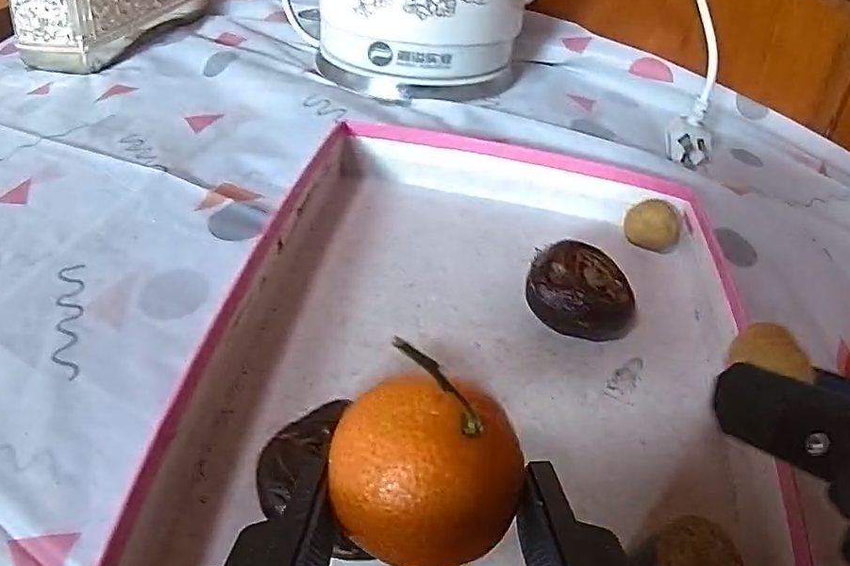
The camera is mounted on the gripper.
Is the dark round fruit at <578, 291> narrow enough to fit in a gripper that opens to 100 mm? yes
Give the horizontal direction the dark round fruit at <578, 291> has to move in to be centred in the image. left
